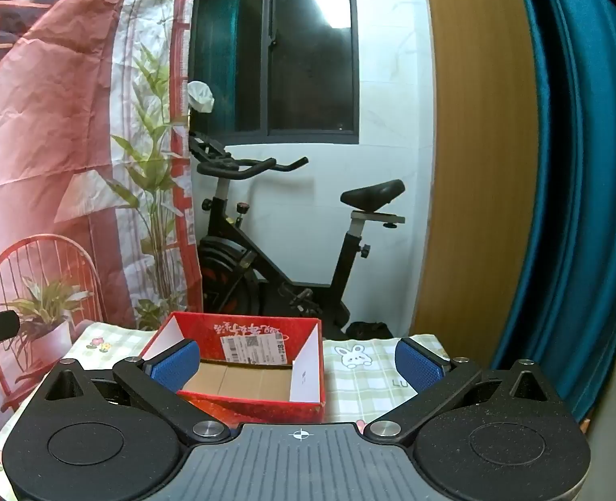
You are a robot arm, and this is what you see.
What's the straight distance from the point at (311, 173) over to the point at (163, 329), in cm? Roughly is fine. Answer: Somewhere around 108 cm.
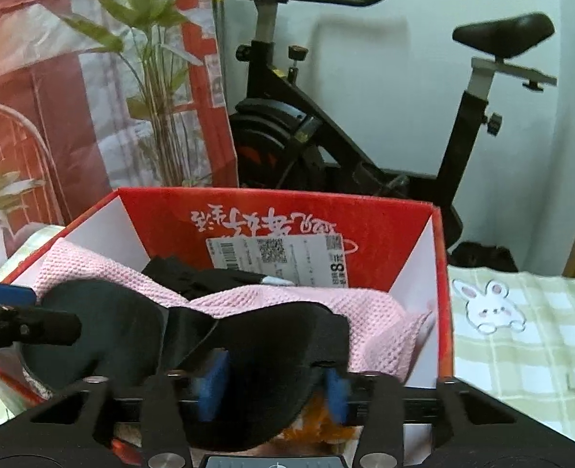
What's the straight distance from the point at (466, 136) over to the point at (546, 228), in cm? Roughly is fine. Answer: Somewhere around 38 cm.
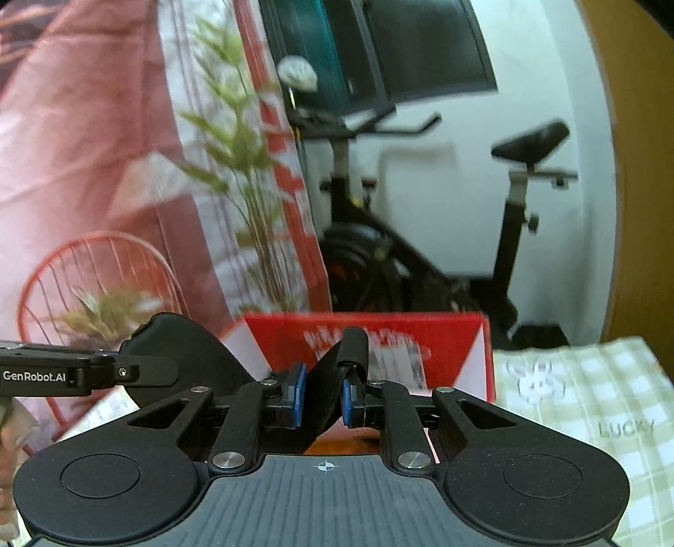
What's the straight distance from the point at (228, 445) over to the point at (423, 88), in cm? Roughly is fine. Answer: Somewhere around 142 cm.
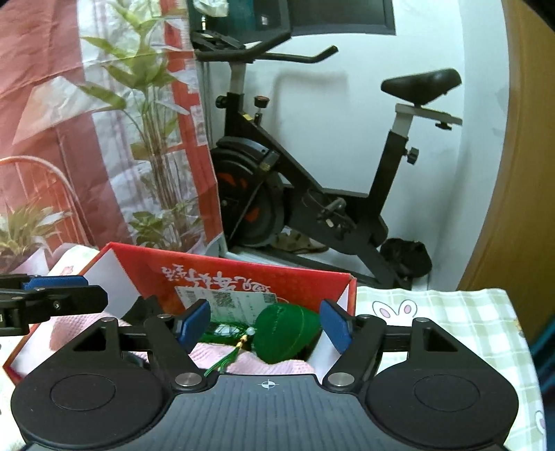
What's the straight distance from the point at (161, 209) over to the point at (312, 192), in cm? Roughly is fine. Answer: Somewhere around 48 cm.
